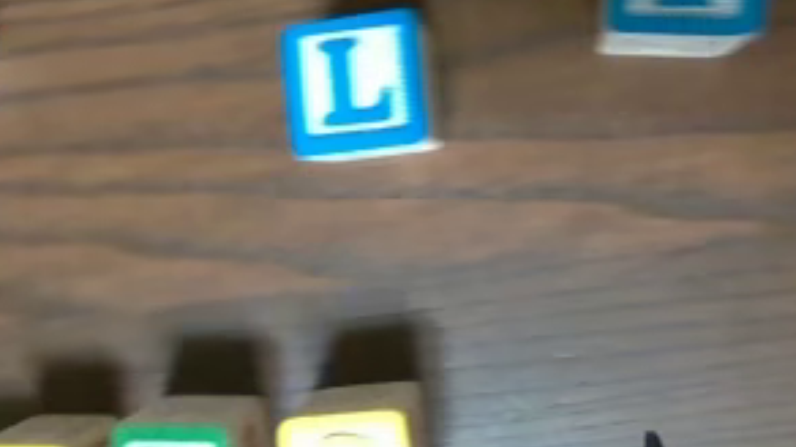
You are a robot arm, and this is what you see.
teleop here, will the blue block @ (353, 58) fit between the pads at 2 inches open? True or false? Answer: True
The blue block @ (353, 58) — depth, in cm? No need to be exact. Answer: That's 20 centimeters.
